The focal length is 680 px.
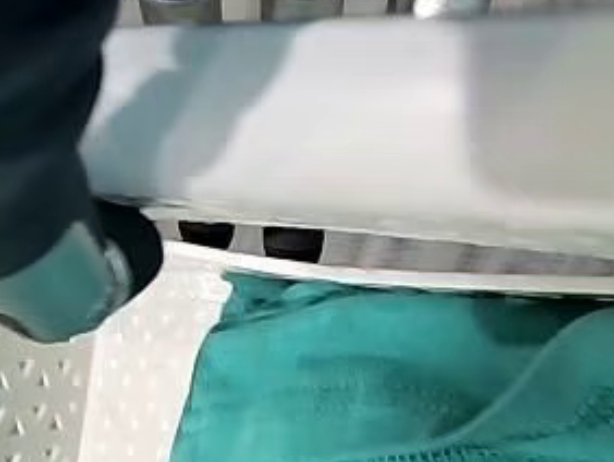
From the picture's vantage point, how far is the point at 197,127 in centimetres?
9.6

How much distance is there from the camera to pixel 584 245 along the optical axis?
0.09m

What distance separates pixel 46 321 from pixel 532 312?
101 mm

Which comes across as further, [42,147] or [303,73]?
[303,73]

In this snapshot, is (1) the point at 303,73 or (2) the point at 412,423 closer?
(1) the point at 303,73

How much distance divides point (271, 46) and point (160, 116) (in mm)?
19

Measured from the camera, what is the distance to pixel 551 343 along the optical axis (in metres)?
0.14

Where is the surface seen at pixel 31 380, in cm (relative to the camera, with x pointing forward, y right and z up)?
(22.5, -9.5, -5.1)

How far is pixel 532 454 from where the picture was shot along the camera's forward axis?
132 mm

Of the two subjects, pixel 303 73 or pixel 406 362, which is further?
pixel 406 362

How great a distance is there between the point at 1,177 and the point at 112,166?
0.04 meters

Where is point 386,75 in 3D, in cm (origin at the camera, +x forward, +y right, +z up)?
(8.7, 0.9, 1.9)

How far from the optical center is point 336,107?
0.09 metres

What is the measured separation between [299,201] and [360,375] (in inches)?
2.83

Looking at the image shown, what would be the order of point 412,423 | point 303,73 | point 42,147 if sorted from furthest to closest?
point 412,423 → point 303,73 → point 42,147

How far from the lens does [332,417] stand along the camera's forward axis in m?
0.15

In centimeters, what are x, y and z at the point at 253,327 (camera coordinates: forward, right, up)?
(17.8, -1.4, -2.5)

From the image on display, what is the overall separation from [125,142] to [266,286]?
0.09 meters

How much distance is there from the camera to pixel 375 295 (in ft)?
0.54

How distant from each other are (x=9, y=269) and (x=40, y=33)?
0.03 m

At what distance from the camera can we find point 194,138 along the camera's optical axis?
0.10 metres

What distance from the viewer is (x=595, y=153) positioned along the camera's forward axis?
82 millimetres

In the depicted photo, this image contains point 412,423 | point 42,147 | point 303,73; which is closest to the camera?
point 42,147
